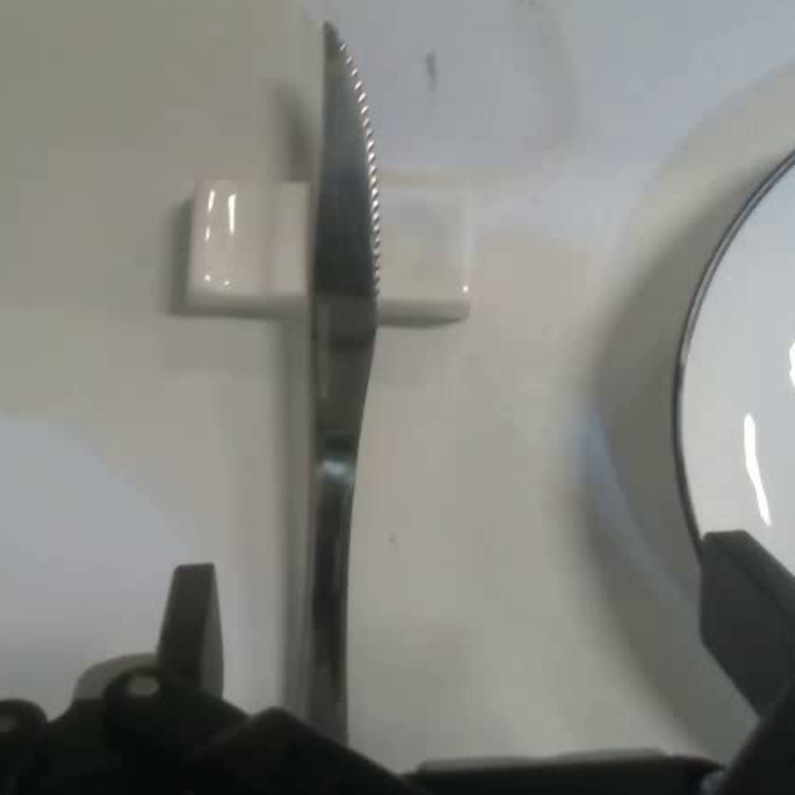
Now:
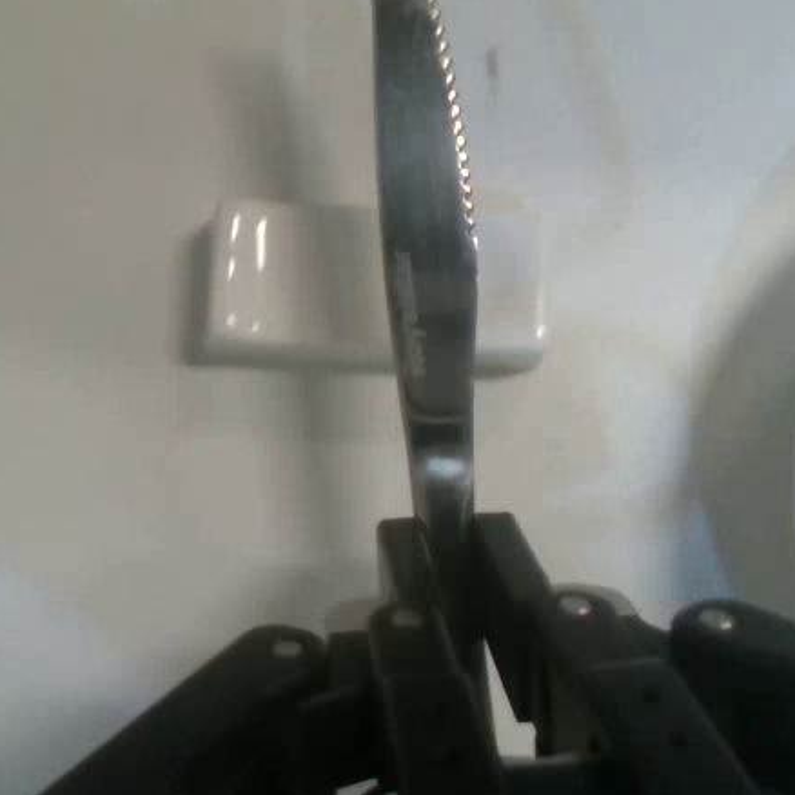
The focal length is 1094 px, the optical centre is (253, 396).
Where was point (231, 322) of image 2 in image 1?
[207, 279]
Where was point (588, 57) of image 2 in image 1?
[516, 57]
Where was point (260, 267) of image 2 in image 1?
[231, 233]
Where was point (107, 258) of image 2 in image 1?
[106, 225]
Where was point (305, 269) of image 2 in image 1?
[269, 235]
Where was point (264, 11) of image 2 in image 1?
[240, 16]
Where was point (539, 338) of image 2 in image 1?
[466, 293]
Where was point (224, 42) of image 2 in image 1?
[206, 43]
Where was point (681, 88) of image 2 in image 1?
[595, 83]
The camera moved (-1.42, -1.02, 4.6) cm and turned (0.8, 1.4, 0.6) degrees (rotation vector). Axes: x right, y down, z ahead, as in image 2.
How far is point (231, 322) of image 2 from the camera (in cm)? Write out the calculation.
Match in image 1: (207, 279)
Lens distortion: small
Corrected for the turn = (207, 279) rotated by (-0.8, -1.4, -0.6) degrees = (179, 295)
Parallax in x = 179 − 231 = -52 px
Pixels from centre = 179 − 253 = -74 px
Depth = (focal length × move right − pixels from centre × move ahead) / parallax = (1094 × (-1.42) − (-74) × 4.6) / (-52) = (-1553.48 − (-340.4)) / (-52) = -1213.08 / (-52) = 23.3 cm
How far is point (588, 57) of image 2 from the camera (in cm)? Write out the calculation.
Match in image 1: (516, 57)
Lens distortion: small
Corrected for the turn = (516, 57) rotated by (-0.8, -1.4, -0.6) degrees = (483, 73)
Parallax in x = 483 − 588 = -105 px
Pixels from centre = 483 − 253 = 230 px
Depth = (focal length × move right − pixels from centre × move ahead) / parallax = (1094 × (-1.42) − 230 × 4.6) / (-105) = (-1553.48 − 1058) / (-105) = -2611.48 / (-105) = 24.9 cm
